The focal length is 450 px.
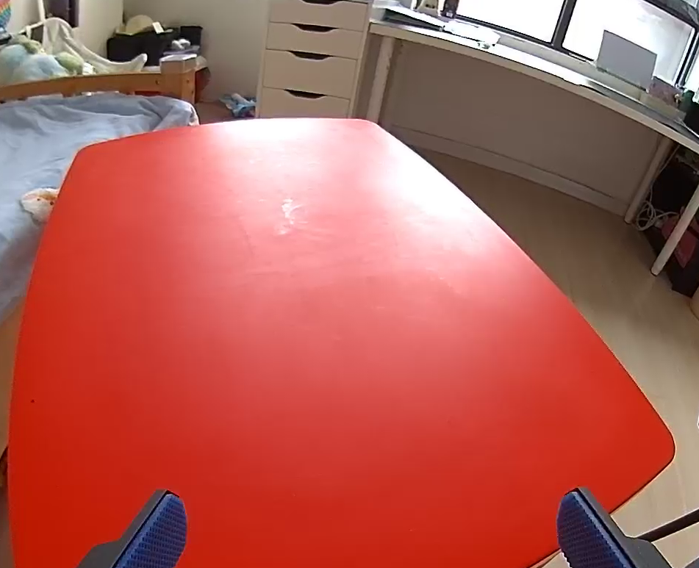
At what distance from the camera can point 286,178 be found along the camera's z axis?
56.9 centimetres

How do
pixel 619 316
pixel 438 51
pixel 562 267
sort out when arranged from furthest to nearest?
pixel 438 51, pixel 562 267, pixel 619 316

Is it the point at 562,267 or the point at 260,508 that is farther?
the point at 562,267

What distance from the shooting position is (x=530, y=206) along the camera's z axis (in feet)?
5.952

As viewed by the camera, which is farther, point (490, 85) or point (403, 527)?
point (490, 85)

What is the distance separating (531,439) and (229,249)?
32.1cm

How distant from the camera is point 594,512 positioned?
0.266ft

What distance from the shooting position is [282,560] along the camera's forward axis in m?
0.213

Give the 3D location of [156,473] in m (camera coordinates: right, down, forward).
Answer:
(-0.122, 0.111, 0.243)

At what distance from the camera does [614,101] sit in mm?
1235

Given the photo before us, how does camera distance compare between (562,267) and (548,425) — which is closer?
(548,425)

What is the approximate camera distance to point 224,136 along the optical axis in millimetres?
672

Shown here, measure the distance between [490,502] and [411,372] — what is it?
117 millimetres

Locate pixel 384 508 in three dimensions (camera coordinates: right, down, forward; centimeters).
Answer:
(2.0, 13.4, 24.6)

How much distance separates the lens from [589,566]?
0.075 meters

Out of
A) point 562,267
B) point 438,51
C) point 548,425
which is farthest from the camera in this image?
point 438,51

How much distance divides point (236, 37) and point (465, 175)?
4.200 feet

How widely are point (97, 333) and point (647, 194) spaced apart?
2293 mm

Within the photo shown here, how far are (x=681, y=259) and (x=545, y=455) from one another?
1750 mm

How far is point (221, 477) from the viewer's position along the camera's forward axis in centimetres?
24.8

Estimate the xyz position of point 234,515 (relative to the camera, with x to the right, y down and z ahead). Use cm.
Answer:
(-6.8, 13.0, 23.0)

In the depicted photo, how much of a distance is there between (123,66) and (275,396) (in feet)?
5.479

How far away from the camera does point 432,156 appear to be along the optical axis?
6.685ft
